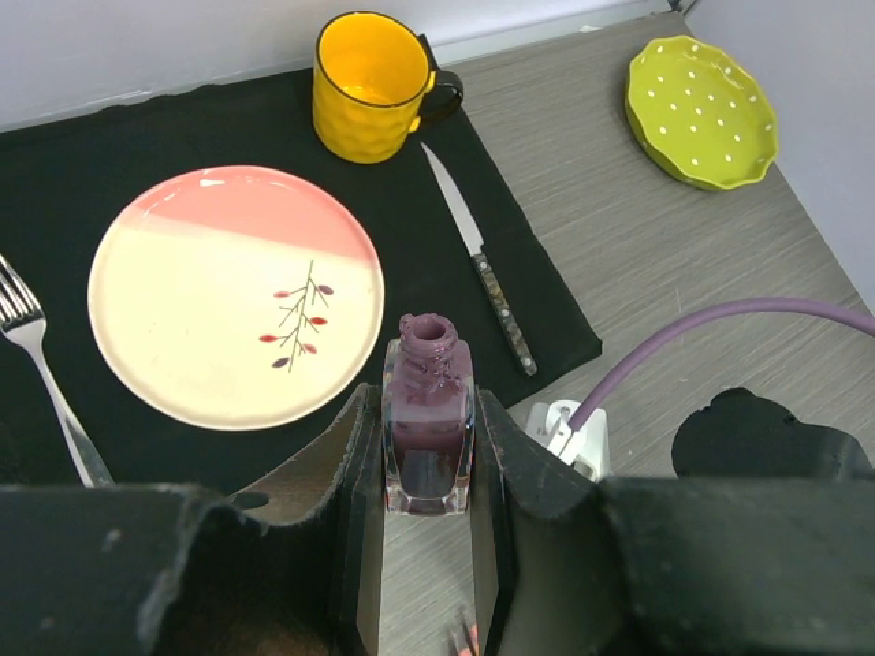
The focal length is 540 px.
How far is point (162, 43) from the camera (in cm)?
40.5
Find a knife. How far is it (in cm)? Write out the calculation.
Pixel: (466, 224)
Edges: (434, 153), (532, 374)
Span in the image = √((532 - 434)² + (374 - 153)²) = 242 px
True span ≈ 22.0 cm
Distance = focal length · true span / span in the image = 540 · 22.0 / 242 = 49.1 cm
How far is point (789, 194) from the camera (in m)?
0.621
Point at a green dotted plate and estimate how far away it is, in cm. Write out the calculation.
Pixel: (700, 115)
Edges: (638, 54), (762, 178)
Span in the image = √((762 - 638)² + (178 - 54)²) = 175 px
True span ≈ 19.3 cm
Distance = focal length · true span / span in the image = 540 · 19.3 / 175 = 59.6 cm
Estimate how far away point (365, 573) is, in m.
0.090
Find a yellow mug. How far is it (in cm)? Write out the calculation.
Pixel: (375, 74)
Edges: (320, 138), (419, 39)
Span in the image = √((419 - 320)² + (138 - 39)²) = 140 px
True span ≈ 11.2 cm
Distance = focal length · true span / span in the image = 540 · 11.2 / 140 = 43.2 cm
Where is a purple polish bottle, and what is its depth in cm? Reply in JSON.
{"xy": [427, 372], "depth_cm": 11.8}
